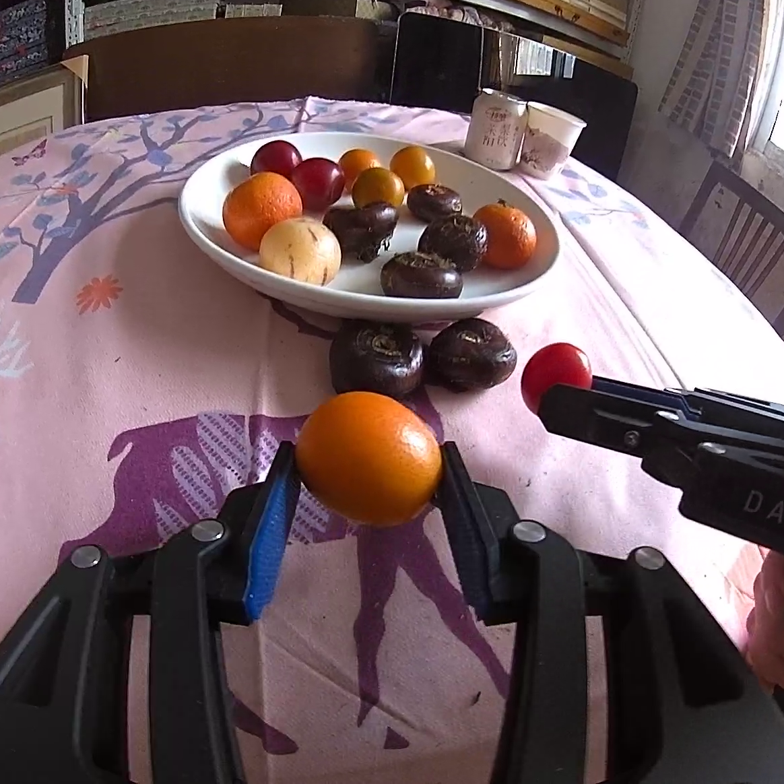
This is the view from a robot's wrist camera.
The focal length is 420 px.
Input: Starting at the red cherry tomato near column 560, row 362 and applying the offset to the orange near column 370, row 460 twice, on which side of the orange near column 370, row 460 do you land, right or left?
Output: left
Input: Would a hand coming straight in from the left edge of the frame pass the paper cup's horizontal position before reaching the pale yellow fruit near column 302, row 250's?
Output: no
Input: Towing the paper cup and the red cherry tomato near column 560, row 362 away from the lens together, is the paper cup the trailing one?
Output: no
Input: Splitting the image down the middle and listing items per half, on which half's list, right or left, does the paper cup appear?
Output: right
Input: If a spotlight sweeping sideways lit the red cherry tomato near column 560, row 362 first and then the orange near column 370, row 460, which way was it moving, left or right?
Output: left
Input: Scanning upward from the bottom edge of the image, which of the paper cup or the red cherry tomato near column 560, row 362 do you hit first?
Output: the red cherry tomato
